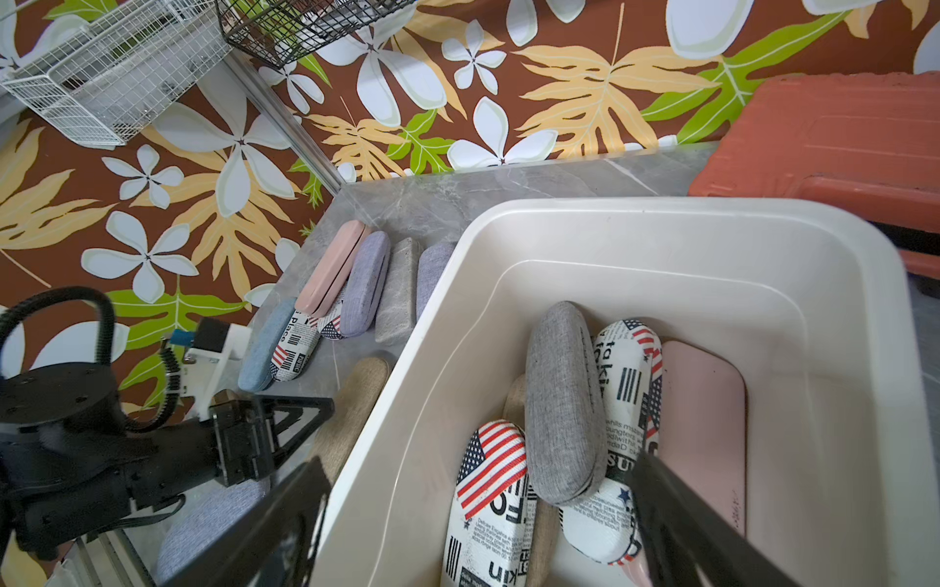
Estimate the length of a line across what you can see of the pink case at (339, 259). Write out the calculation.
Physical size ≈ 15.8 cm
Endpoints: (307, 313), (362, 223)
Apparent size = √((362 − 307)² + (313 − 223)²) = 105 px
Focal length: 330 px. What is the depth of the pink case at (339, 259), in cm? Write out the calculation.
Distance from the camera = focal length × physical size ÷ apparent size = 330 × 15.8 ÷ 105 = 49.7 cm
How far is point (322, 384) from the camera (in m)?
0.49
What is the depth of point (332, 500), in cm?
19.0
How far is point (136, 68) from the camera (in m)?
0.44
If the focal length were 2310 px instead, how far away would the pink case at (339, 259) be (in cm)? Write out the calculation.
Distance from the camera = focal length × physical size ÷ apparent size = 2310 × 15.8 ÷ 105 = 347.6 cm
